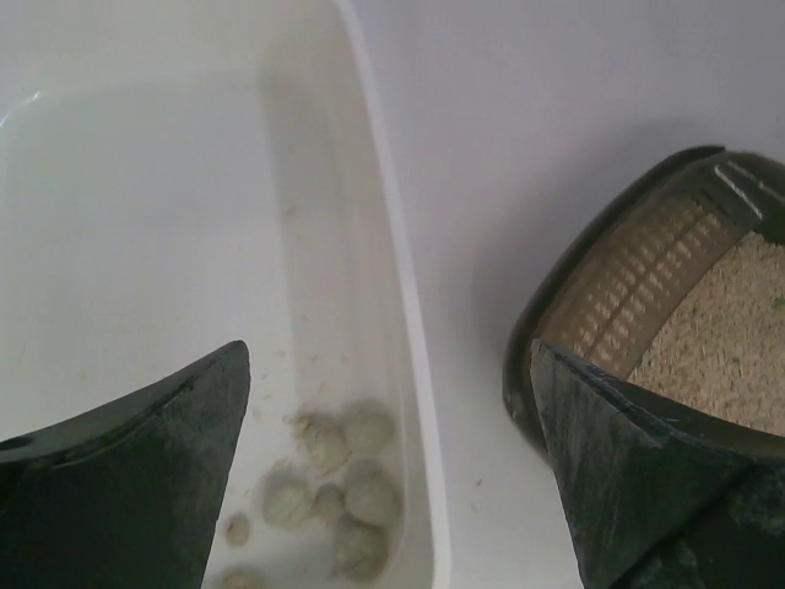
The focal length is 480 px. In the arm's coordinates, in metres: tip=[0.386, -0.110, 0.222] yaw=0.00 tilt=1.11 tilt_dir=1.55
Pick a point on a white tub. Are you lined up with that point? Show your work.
White tub: at (191, 196)
Where the gripper would land, going straight down: (383, 387)
Offset right in the image ≈ -0.151 m
Offset up in the image ≈ 0.148 m
Image right, in the arm's axes = (cos(yaw), sin(yaw)) = (cos(0.00), sin(0.00)) = (1.000, 0.000)
Image up, in the arm's axes = (-sin(yaw), cos(yaw)) = (0.000, 1.000)
Move = offset right × image right + offset up × image up = -0.151 × (1.000, 0.000) + 0.148 × (0.000, 1.000) = (-0.151, 0.148) m
Target = tip + move = (0.386, -0.110) + (-0.151, 0.148) = (0.235, 0.038) m
Distance to move = √((-0.151)² + 0.148²) = 0.211 m
Lined up (within 0.02 m)? 0.211 ≥ 0.02, so no
